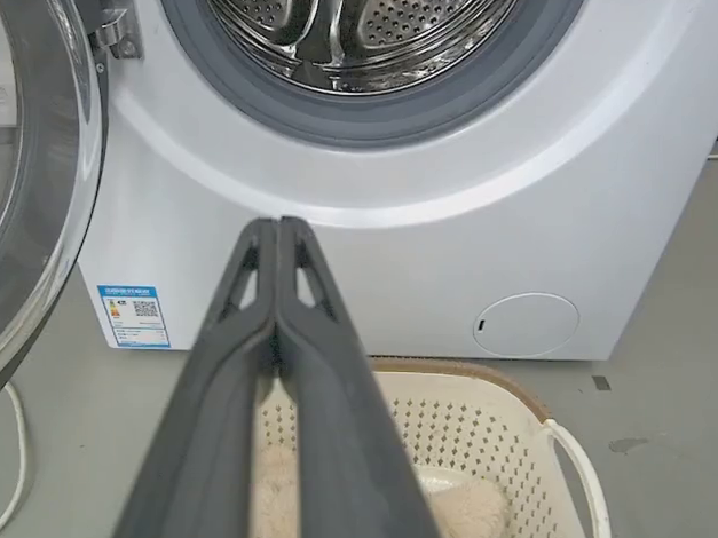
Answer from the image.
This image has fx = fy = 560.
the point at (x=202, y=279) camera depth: 23.9 inches
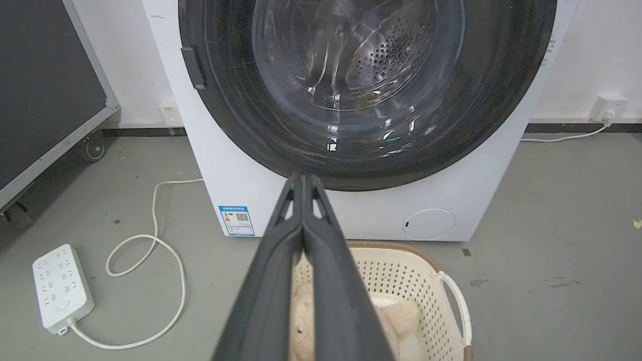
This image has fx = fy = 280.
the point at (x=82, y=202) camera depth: 34.6 inches
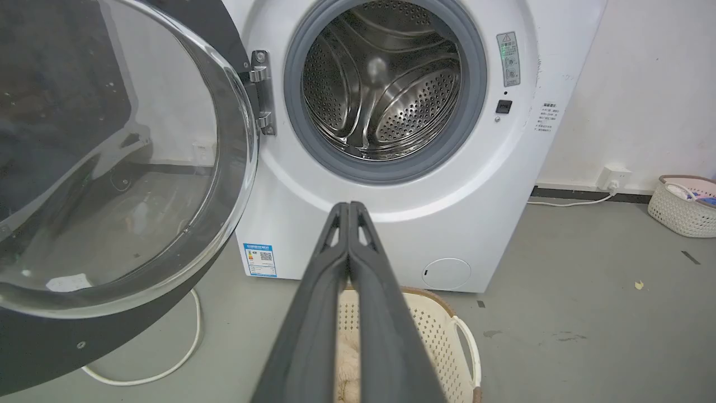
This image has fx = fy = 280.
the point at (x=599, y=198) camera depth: 44.1 inches
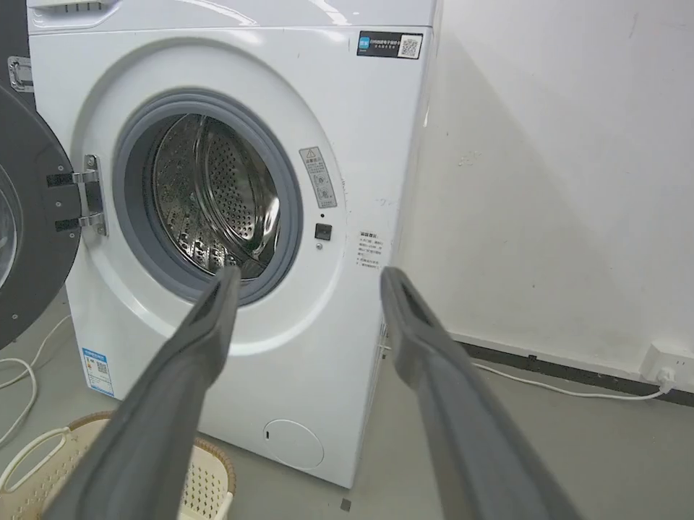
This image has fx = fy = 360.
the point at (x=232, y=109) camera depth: 18.0 inches
